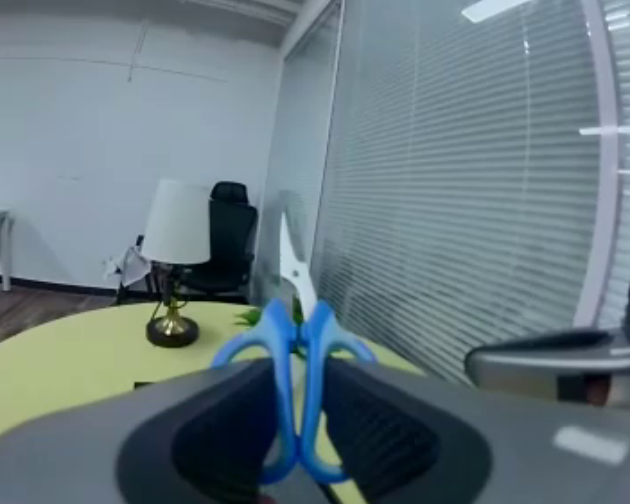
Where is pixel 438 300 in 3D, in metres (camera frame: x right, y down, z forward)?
(0.322, 0.129, 0.682)

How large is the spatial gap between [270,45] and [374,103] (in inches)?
80.55

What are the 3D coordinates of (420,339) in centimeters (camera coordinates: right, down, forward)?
(29.3, 24.6, 72.5)

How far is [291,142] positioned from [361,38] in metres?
0.874

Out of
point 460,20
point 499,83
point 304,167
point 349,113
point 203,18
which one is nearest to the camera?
point 499,83

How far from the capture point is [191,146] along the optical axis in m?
2.134

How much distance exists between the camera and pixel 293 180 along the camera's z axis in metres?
1.694

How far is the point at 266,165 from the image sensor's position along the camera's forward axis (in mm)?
2441

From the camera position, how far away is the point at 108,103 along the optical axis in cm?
175.4

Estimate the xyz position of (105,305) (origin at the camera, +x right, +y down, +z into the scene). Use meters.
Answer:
(-1.767, 0.500, 1.919)

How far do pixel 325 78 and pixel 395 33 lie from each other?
59.9 cm

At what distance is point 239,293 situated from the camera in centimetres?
254.9

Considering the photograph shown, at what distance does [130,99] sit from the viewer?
1.827m

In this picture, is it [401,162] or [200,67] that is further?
[200,67]

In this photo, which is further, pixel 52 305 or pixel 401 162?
pixel 52 305

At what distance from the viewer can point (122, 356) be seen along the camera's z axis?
1.574 feet

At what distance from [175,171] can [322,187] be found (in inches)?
61.27

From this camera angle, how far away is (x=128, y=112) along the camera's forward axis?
184.8 cm

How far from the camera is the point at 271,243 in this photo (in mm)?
2018

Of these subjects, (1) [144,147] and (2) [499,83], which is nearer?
(2) [499,83]

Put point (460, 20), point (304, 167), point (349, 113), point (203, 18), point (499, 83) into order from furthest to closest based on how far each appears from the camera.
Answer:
point (203, 18), point (304, 167), point (349, 113), point (460, 20), point (499, 83)

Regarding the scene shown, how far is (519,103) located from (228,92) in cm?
239.5

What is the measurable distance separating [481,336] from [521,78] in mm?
578
